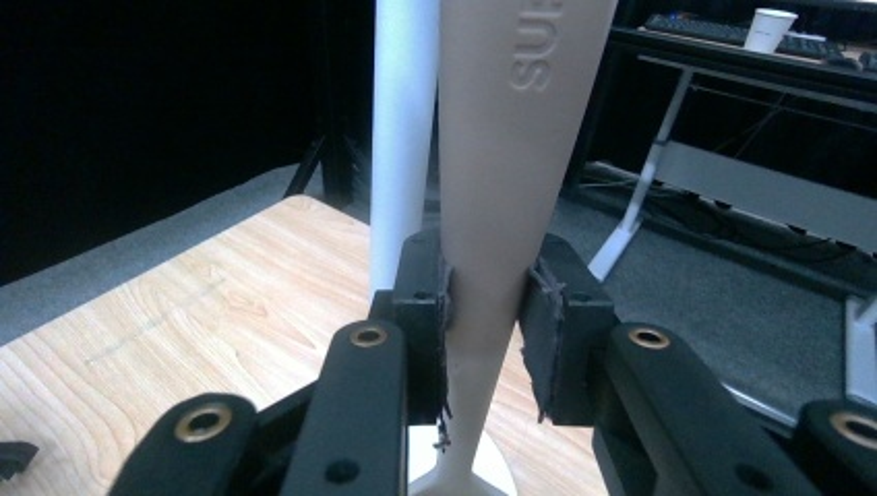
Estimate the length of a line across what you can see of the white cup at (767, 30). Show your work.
True size ≈ 6.2 cm
Edges: (752, 25), (783, 36)
Apparent size = √((783 − 752)² + (36 − 25)²) = 33 px
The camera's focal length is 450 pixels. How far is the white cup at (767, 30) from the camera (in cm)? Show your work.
Distance = focal length × true size ÷ apparent size = 450 × 6.2 ÷ 33 = 84.5 cm
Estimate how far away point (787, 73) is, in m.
0.78
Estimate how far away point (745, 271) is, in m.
1.52
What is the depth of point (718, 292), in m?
1.43
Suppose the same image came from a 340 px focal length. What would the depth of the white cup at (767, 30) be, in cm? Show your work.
Distance = focal length × true size ÷ apparent size = 340 × 6.2 ÷ 33 = 63.9 cm
